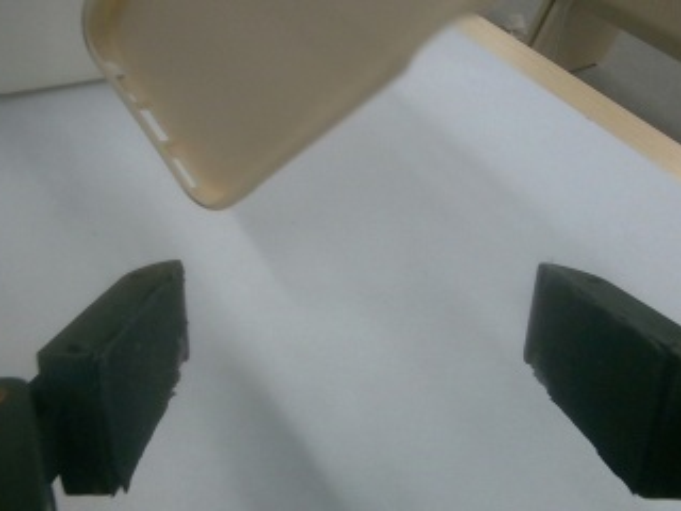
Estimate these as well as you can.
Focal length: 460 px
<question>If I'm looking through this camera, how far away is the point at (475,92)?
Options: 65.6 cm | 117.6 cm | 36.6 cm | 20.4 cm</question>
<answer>36.6 cm</answer>
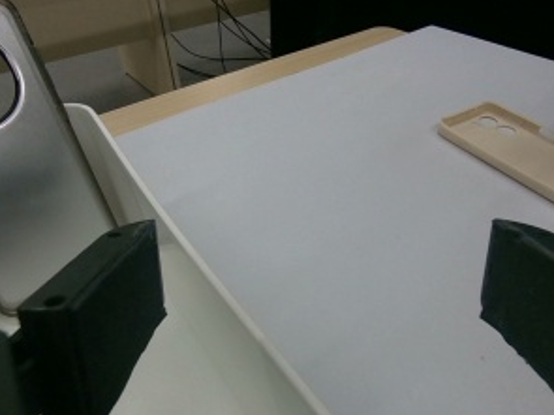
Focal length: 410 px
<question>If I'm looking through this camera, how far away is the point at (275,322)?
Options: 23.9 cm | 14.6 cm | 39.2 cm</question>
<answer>23.9 cm</answer>
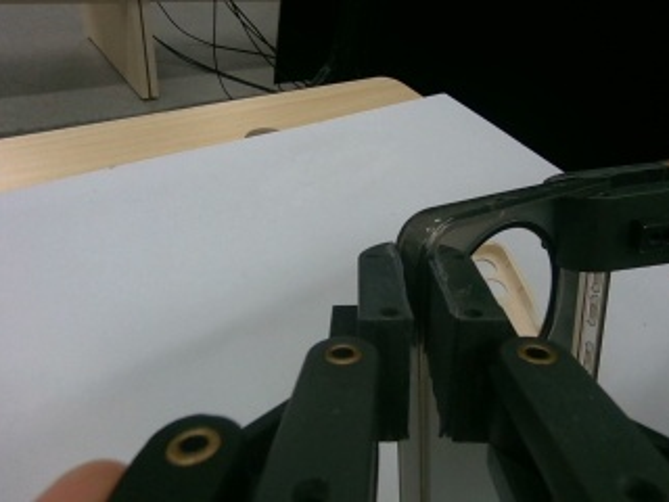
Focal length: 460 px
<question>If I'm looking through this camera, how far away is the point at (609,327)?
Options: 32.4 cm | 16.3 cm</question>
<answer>32.4 cm</answer>
